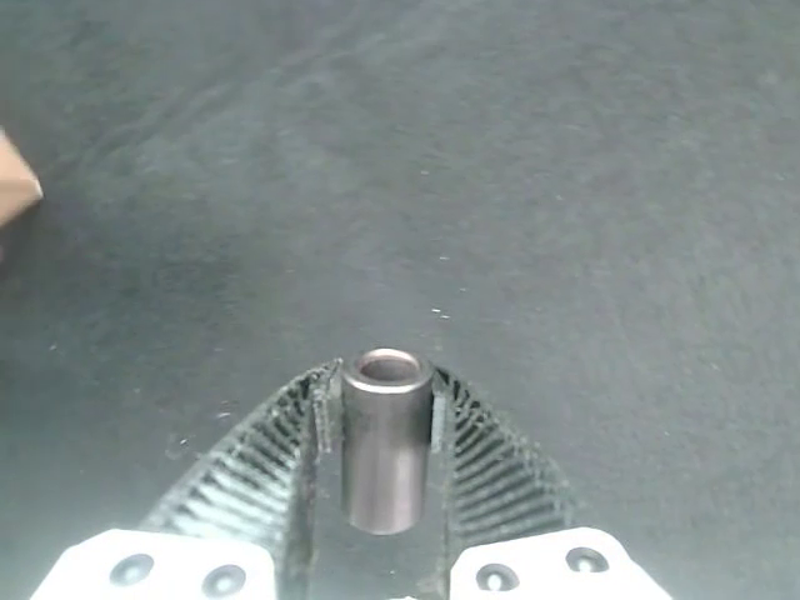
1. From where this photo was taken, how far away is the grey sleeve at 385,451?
120 millimetres, roughly.
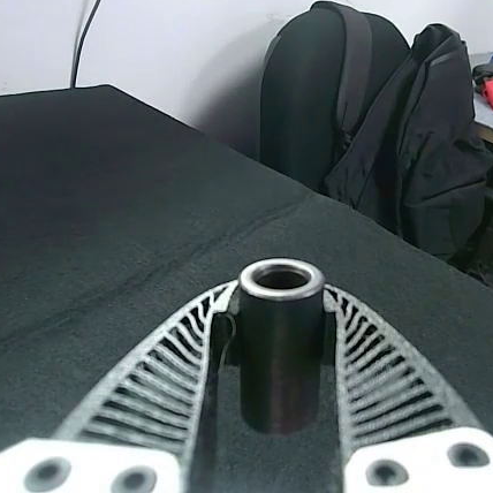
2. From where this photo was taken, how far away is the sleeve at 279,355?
117 millimetres, roughly.
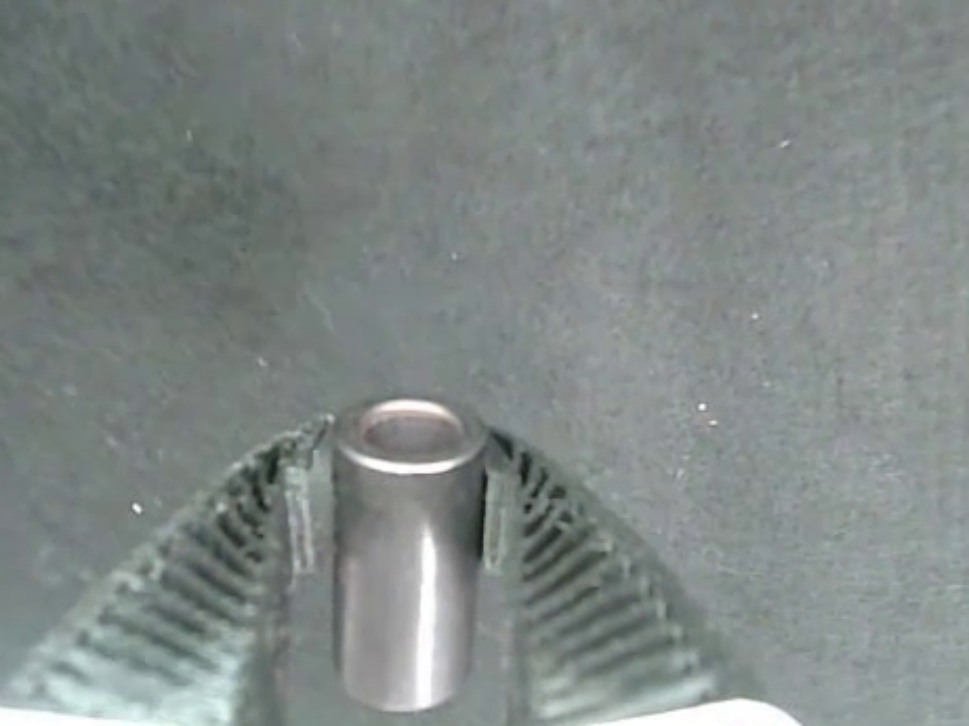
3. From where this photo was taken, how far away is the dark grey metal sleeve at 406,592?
121 millimetres, roughly.
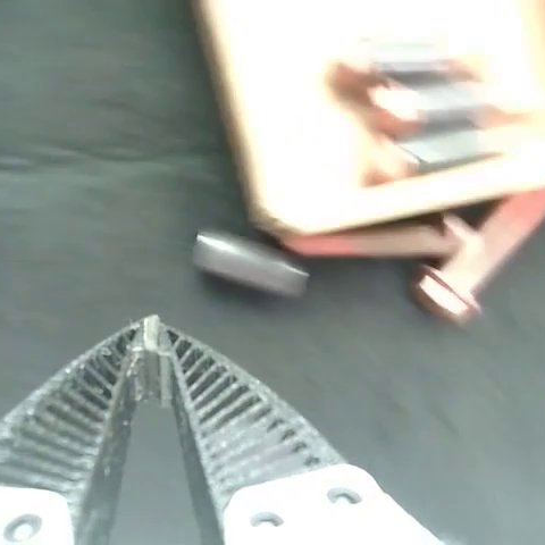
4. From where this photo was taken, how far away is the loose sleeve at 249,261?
189 millimetres, roughly.
